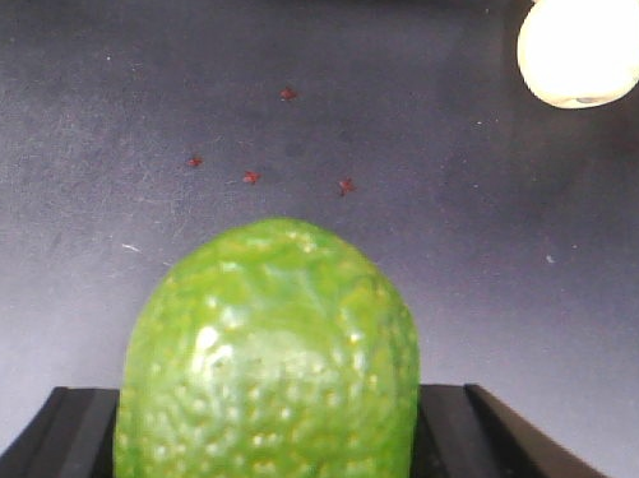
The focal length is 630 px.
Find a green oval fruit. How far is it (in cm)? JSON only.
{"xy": [269, 395], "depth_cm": 8.9}
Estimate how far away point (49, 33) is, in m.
0.559
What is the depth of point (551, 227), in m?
0.436
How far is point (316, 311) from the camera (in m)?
0.093
